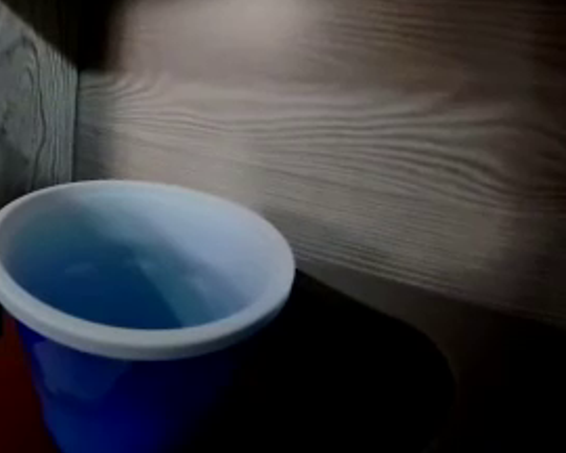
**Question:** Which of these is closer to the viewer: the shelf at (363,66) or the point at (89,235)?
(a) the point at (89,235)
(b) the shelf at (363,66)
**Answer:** (a)

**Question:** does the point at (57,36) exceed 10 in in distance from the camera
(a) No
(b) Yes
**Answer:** (a)

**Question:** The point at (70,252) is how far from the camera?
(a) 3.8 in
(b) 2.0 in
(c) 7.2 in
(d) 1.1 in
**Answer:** (a)

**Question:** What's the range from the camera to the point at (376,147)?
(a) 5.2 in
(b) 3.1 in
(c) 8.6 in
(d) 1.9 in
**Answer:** (a)

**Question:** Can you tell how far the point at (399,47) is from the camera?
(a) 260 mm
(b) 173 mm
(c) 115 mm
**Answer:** (c)

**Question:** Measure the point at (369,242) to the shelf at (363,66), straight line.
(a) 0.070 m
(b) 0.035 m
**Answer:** (a)

